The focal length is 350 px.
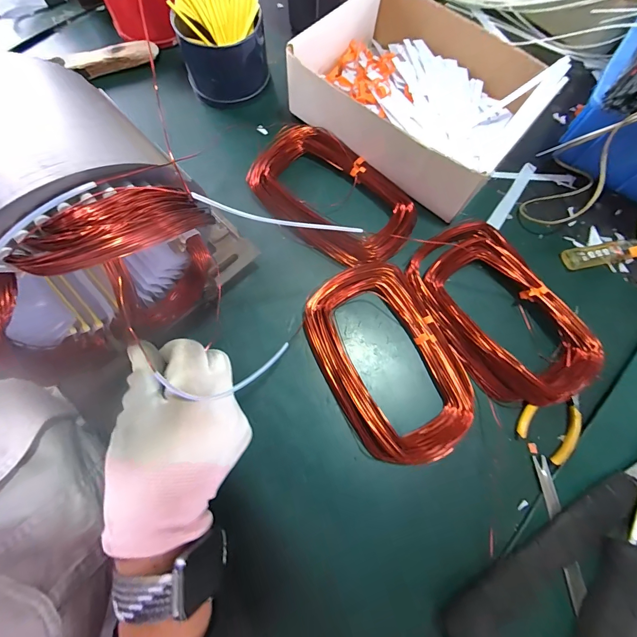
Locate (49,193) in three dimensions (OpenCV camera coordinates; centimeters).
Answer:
(-12.1, -5.8, 15.1)

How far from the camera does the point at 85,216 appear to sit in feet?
0.499

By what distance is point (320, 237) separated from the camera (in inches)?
13.98

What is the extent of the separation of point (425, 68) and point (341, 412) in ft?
1.325

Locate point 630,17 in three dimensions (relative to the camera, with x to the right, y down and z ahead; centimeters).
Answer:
(35.1, -34.1, 35.9)

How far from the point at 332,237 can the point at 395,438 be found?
19.9 centimetres

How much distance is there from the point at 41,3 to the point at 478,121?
1.952 ft

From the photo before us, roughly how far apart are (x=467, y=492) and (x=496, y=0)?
613mm

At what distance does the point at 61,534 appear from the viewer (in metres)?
0.259

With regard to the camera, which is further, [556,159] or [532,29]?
[532,29]

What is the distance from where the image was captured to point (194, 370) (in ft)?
0.755

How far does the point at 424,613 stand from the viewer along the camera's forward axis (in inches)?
11.11

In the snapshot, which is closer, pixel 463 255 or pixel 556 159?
pixel 463 255

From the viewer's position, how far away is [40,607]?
0.221 meters

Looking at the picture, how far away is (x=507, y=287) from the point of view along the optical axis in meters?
0.358

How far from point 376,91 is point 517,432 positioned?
382 mm

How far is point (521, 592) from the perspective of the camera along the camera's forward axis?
28.0 cm

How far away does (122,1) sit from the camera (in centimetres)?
38.0

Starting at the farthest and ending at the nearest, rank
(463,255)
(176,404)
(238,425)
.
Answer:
(463,255) > (238,425) > (176,404)

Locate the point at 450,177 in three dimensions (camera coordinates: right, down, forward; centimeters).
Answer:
(12.6, -13.8, 32.0)

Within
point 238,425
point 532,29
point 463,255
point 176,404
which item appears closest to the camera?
point 176,404

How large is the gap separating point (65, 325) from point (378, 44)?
0.488 meters

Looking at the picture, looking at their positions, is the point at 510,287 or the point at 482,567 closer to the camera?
the point at 482,567
